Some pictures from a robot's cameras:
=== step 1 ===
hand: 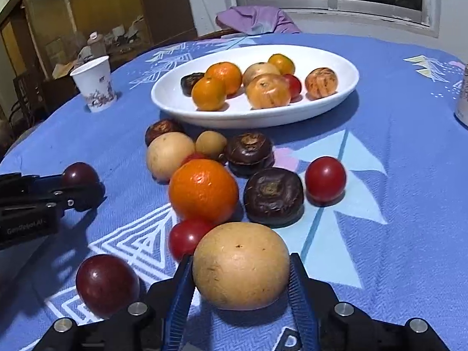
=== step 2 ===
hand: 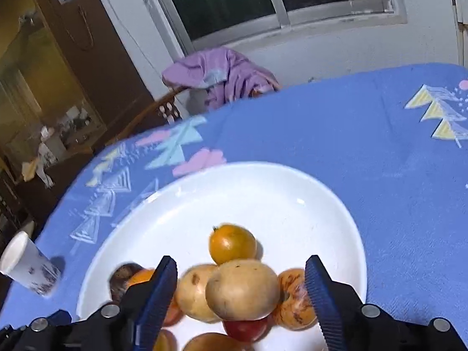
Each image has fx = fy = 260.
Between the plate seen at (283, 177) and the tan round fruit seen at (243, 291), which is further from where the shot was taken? the plate
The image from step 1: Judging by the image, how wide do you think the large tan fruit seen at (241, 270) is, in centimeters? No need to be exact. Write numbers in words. four centimetres
